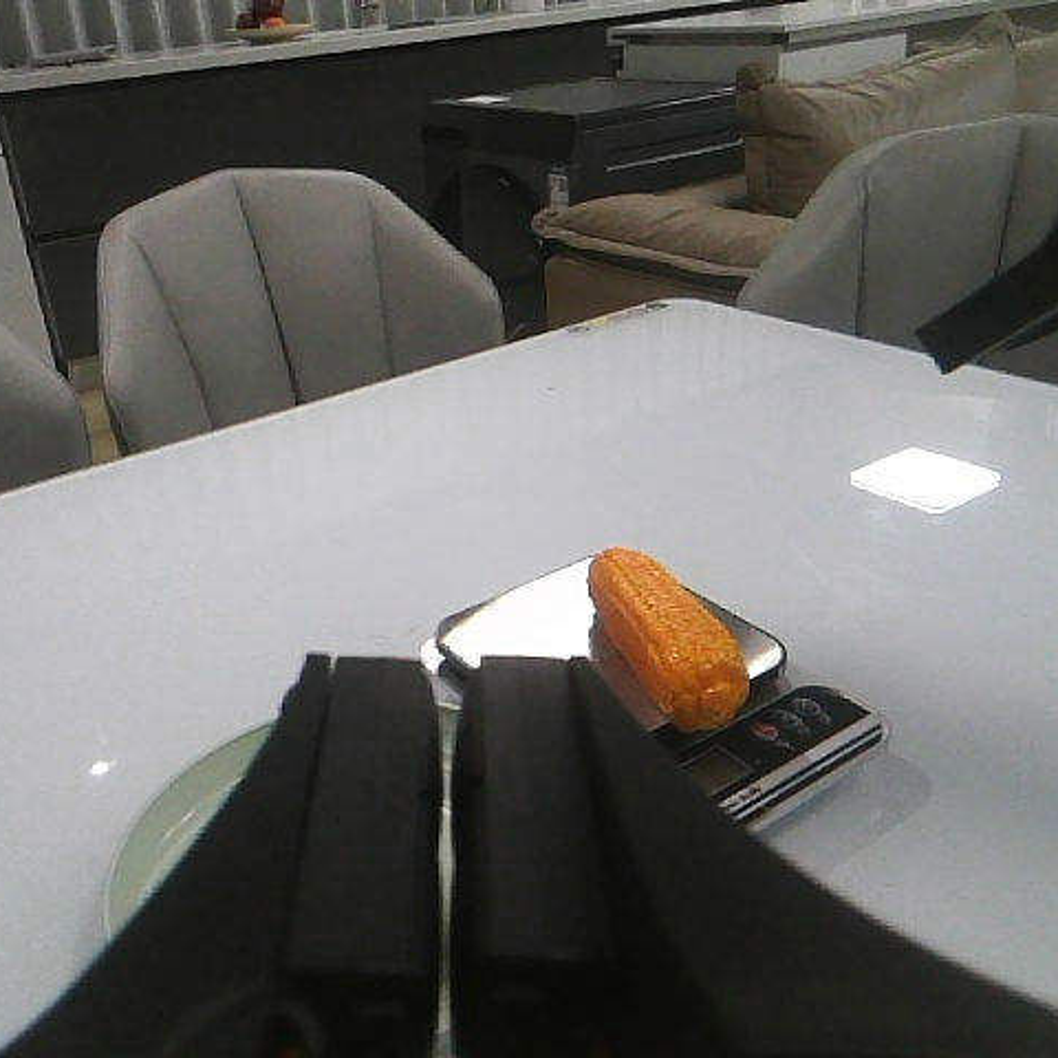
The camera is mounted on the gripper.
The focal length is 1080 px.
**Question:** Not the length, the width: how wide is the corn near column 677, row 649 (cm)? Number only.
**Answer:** 4.4

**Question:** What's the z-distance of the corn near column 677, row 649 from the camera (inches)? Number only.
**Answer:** 18.9

